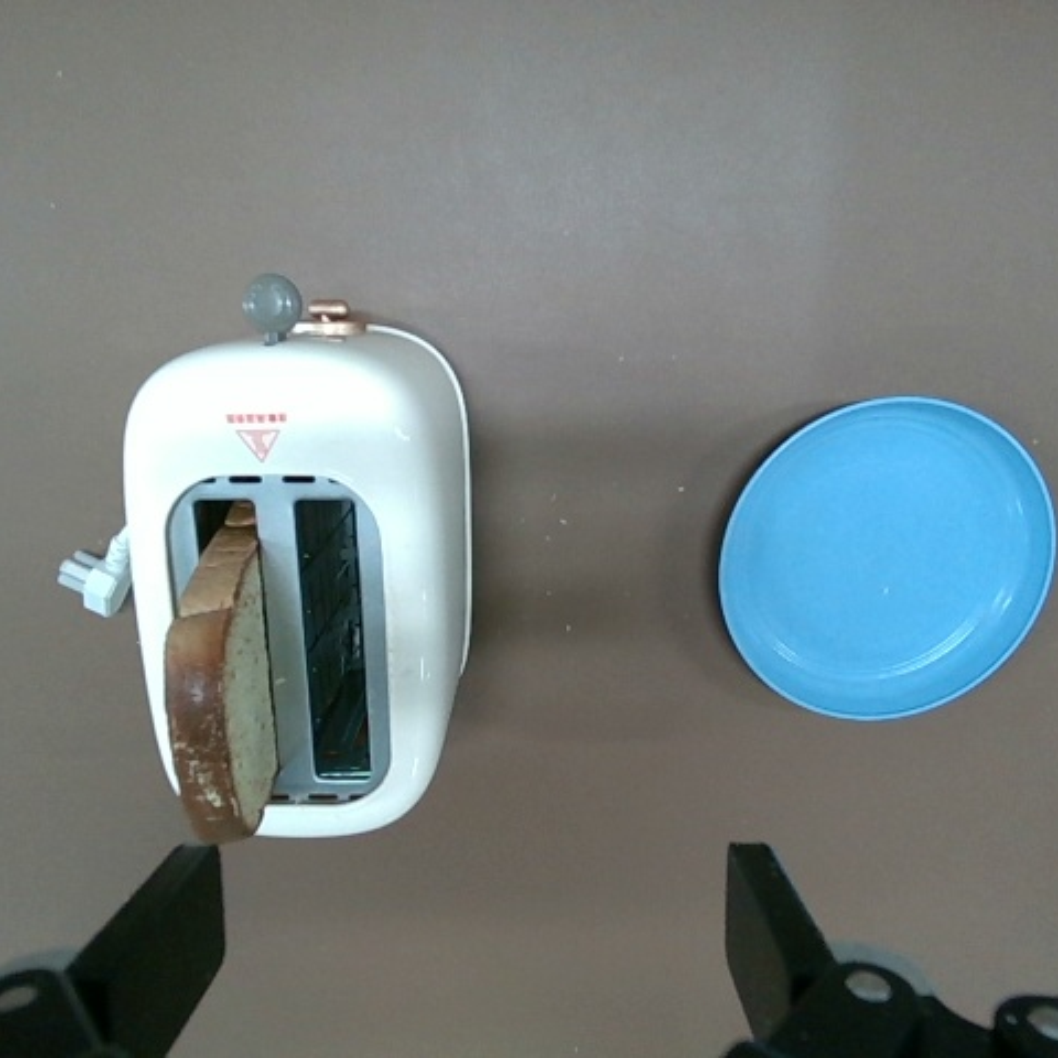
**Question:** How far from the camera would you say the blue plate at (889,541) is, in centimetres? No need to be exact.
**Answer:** 52 cm

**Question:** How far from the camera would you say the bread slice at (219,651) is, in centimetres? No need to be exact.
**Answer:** 30 cm

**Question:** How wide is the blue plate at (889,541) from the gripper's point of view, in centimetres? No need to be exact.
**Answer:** 20 cm

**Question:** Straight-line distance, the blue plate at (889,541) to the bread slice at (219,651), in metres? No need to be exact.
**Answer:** 0.39 m

